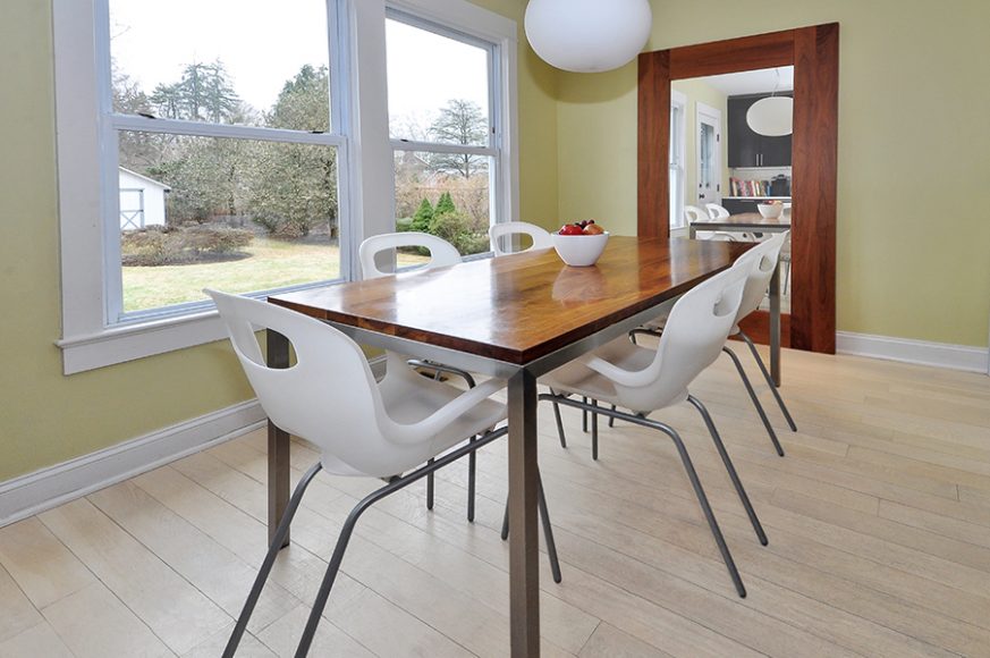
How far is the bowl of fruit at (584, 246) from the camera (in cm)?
212.5
